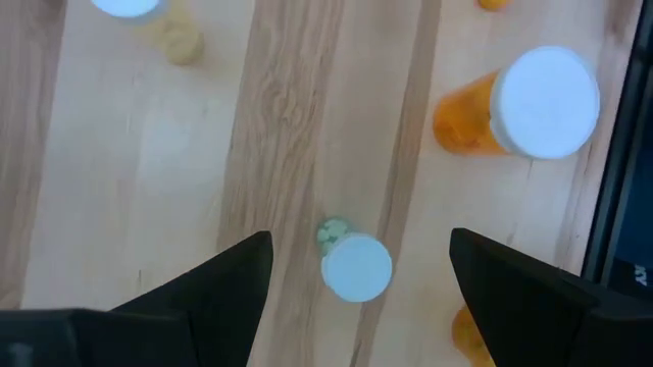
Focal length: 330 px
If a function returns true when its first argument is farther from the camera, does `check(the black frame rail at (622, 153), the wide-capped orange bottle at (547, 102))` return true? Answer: yes
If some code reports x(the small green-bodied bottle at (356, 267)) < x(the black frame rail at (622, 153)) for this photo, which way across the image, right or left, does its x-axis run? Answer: right
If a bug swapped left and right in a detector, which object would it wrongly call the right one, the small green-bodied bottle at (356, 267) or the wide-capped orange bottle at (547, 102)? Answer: the small green-bodied bottle
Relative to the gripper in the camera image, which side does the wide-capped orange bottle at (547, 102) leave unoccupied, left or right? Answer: left
